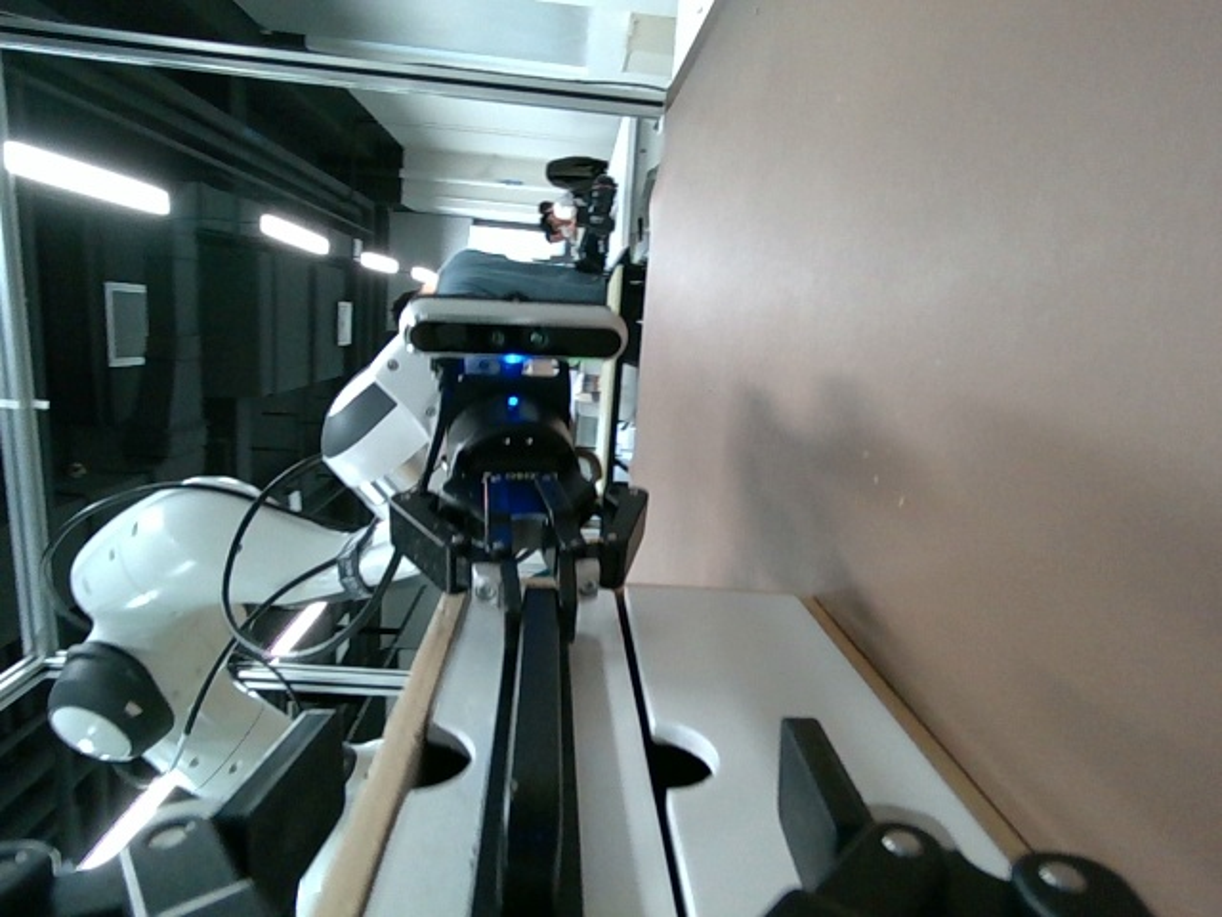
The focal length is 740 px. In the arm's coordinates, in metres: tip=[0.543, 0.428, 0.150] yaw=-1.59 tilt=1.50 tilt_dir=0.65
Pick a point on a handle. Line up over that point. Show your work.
Handle: at (545, 746)
Where the gripper would land: (1180, 748)
Gap right in the picture ≈ -0.033 m
Gap up in the picture ≈ 0.011 m
Picture right, in the arm's axes = (cos(yaw), sin(yaw)) = (cos(-1.59), sin(-1.59)) = (-0.019, -1.000)
Picture up, in the arm's axes = (-sin(yaw), cos(yaw)) = (1.000, -0.019)
Move = gap right × picture right + gap up × picture up = -0.033 × (-0.019, -1.000) + 0.011 × (1.000, -0.019) = (0.012, 0.033) m
New position = tip + move = (0.543, 0.428) + (0.012, 0.033) = (0.555, 0.461) m
Length of the move = √(0.012² + 0.033²) = 0.035 m
Lined up already (within 0.02 m)? 0.035 ≥ 0.02, so no
